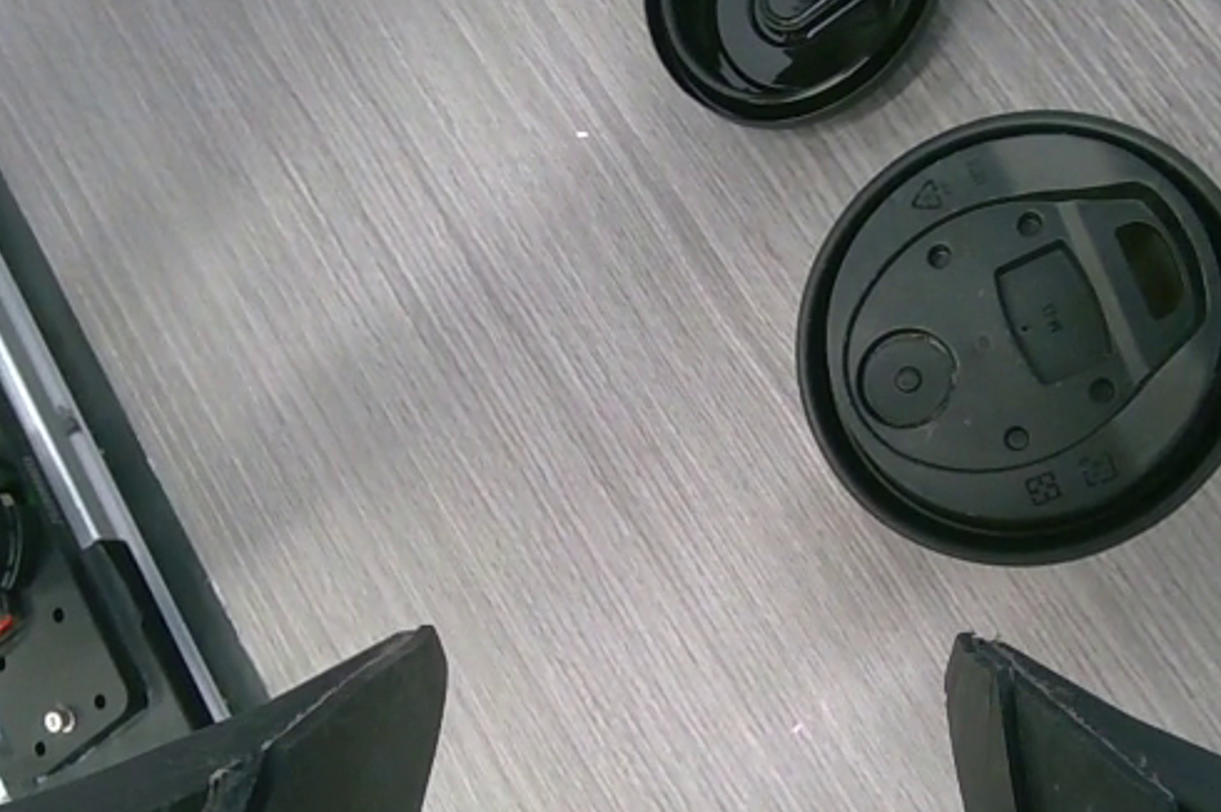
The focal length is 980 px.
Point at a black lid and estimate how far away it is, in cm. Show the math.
Location: (1035, 315)
Opposite edges: (1032, 115), (1032, 564)
Span in pixels = 564 − 115 = 449 px
True span ≈ 8.5 cm
Depth = focal length × true span ÷ span in pixels = 980 × 8.5 ÷ 449 = 18.6 cm
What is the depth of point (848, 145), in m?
0.29
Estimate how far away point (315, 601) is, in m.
0.36
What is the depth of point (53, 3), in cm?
39.3
